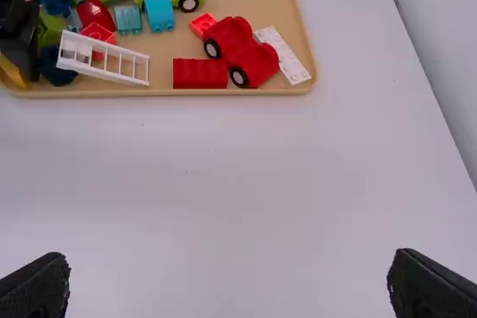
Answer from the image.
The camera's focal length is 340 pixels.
Operator: Is the gap between the fingertips and the yellow block smaller than 28 centimeters?
A. No B. Yes
Robot: A
